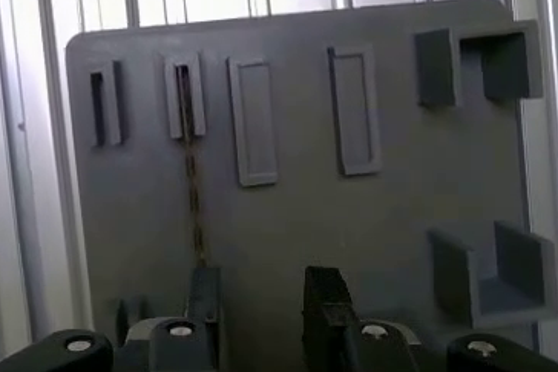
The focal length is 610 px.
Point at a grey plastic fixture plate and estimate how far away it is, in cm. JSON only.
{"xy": [357, 130], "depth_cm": 27.2}
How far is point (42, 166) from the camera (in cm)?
27.9
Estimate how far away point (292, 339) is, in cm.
28.1
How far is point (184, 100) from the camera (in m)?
0.262
